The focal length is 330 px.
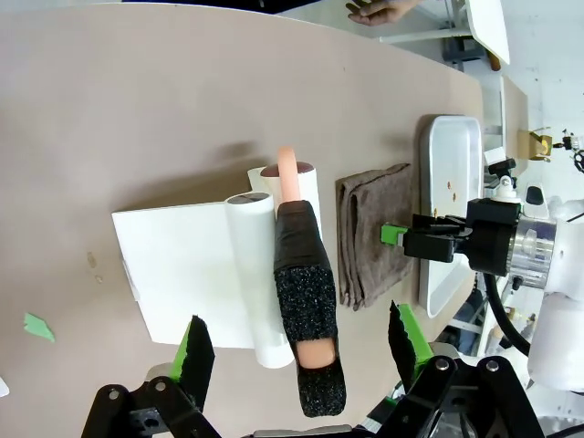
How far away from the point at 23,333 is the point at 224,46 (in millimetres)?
255

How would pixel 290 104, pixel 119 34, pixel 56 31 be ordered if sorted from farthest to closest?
pixel 290 104, pixel 119 34, pixel 56 31

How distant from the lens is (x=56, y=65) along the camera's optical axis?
14.4 centimetres

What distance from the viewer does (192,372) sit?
11.1 centimetres

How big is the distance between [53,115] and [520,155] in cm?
242.8

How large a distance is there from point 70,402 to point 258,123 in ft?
0.884

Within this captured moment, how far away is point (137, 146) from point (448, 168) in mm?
556

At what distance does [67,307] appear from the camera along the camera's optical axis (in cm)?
17.8

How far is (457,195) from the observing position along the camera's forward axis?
64.1 centimetres

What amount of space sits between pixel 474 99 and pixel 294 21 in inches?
23.69

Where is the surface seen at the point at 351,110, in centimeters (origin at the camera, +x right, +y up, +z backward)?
(6.0, 13.9, -34.8)

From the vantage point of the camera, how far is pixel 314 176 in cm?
24.2

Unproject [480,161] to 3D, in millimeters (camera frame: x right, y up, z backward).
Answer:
(428, 175, -682)

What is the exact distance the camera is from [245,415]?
0.311 m

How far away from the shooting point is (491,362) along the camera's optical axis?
0.092 meters

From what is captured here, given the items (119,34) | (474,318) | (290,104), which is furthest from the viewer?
(474,318)

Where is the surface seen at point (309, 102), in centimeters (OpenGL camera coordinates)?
(1.1, 12.8, -30.1)

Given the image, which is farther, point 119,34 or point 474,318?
point 474,318

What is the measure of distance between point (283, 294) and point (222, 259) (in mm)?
88

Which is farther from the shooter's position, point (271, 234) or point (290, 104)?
point (290, 104)

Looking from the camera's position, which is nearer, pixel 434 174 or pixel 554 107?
pixel 434 174

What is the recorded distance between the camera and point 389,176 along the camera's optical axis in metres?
0.401

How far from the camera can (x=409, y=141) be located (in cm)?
45.2
